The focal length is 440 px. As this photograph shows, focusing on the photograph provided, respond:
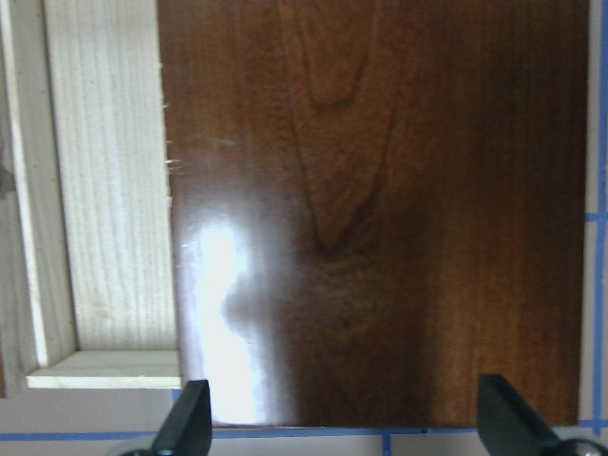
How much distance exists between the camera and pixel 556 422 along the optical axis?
27.2 cm

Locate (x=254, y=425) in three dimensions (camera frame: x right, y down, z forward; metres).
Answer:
(-0.033, 0.120, 0.267)

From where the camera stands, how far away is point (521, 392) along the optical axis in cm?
26.7

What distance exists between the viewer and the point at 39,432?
523 mm

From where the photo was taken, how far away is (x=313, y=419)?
26.6 centimetres

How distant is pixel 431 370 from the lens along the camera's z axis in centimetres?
26.5

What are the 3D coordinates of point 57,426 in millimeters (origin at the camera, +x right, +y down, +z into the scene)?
(-298, 237, 520)

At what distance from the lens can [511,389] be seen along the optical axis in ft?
0.432

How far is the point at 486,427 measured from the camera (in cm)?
13.9

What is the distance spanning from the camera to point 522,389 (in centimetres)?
26.6

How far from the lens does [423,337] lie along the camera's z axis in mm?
261
